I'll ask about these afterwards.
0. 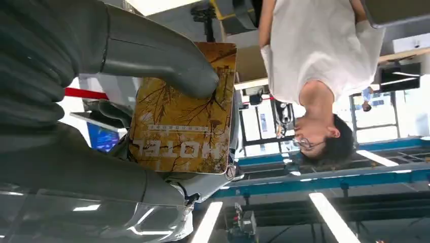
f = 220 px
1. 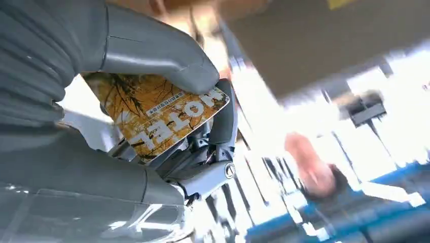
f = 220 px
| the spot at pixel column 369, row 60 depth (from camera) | 0.23 meters |
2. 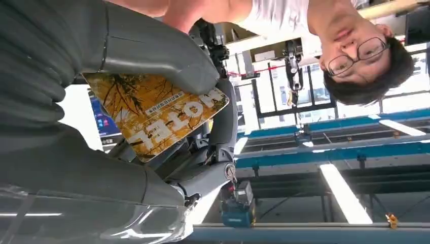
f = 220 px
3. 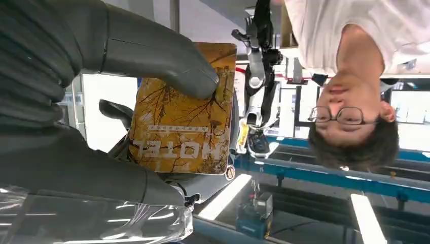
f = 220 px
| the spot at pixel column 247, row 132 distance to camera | 1.93 meters |
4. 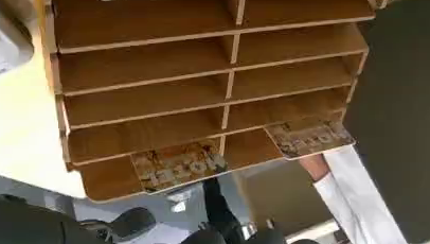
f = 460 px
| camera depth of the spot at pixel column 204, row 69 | 0.26 meters |
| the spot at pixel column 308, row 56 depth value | 0.28 meters |
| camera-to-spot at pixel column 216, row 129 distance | 0.29 meters |
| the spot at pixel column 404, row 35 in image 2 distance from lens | 2.24 meters |
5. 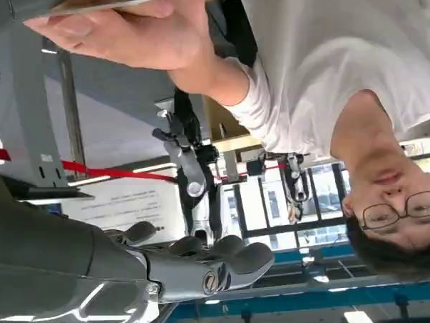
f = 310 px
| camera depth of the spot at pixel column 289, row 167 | 4.08 meters |
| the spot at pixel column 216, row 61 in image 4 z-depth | 0.26 meters |
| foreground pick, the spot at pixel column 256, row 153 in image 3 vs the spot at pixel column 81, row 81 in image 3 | The spot at pixel column 256, row 153 in image 3 |
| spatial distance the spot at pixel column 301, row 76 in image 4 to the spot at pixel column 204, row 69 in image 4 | 0.08 meters |
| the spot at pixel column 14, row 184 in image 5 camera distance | 1.09 meters |
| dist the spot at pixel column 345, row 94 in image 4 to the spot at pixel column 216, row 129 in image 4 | 0.10 meters |
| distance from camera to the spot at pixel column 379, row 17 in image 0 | 0.21 meters |
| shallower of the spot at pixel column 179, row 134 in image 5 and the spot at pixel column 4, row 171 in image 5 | The spot at pixel column 4, row 171 in image 5 |
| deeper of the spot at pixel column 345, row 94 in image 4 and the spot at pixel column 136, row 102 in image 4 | The spot at pixel column 345, row 94 in image 4 |
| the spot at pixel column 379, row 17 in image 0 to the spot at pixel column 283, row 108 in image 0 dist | 4.10 meters |
